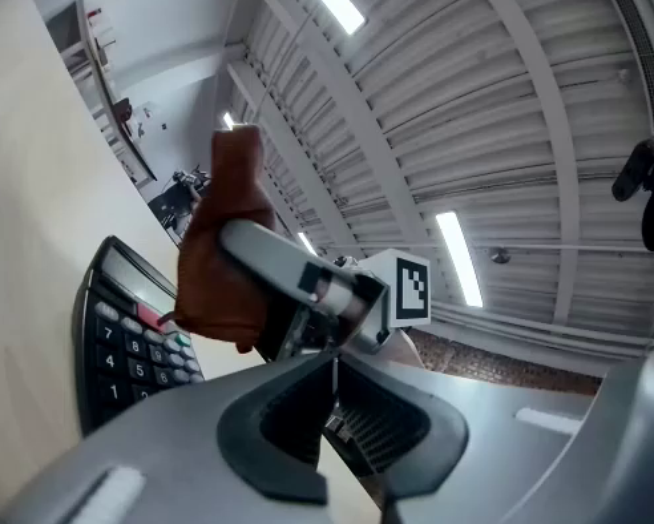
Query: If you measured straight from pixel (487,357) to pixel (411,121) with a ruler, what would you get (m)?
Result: 3.11 m.
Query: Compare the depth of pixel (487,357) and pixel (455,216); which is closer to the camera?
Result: Pixel (455,216).
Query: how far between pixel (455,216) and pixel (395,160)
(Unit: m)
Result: 1.15 m.
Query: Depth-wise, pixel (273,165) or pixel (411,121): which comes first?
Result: Pixel (411,121).
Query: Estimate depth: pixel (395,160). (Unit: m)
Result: 2.22 m.
